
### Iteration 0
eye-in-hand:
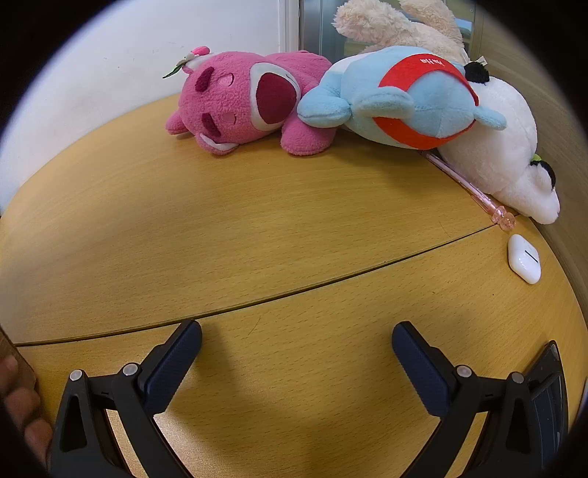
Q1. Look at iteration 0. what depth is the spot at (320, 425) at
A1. 84 mm

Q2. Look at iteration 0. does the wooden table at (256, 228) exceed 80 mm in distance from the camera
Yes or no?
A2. Yes


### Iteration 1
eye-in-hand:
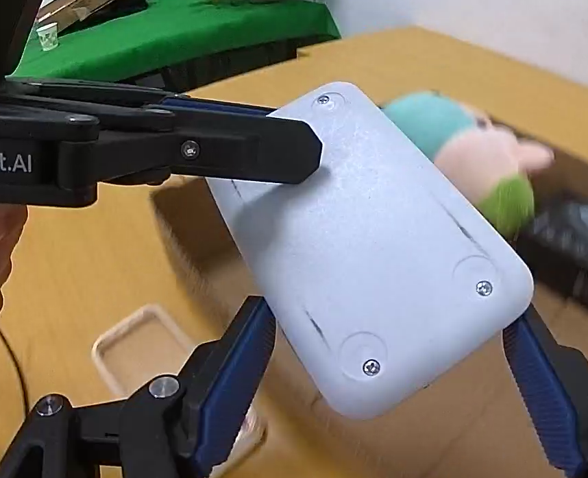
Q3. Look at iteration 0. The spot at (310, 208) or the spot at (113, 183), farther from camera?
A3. The spot at (113, 183)


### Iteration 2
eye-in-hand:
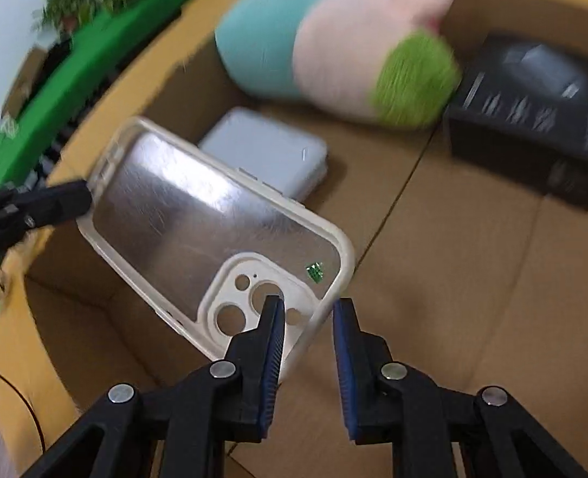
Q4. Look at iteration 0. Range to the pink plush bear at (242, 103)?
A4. 172 mm

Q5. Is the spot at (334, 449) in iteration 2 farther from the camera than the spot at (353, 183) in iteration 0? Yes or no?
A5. No

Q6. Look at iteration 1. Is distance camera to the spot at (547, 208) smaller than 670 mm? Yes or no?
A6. Yes

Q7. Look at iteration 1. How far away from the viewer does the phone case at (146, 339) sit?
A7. 330 mm

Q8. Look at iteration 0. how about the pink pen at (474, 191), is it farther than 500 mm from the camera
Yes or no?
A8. No

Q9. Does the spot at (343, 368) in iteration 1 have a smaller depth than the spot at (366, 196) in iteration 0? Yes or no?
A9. Yes

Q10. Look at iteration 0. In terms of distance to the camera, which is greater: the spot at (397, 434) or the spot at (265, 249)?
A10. The spot at (265, 249)

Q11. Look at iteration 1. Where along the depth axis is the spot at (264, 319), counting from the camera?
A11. 111 mm

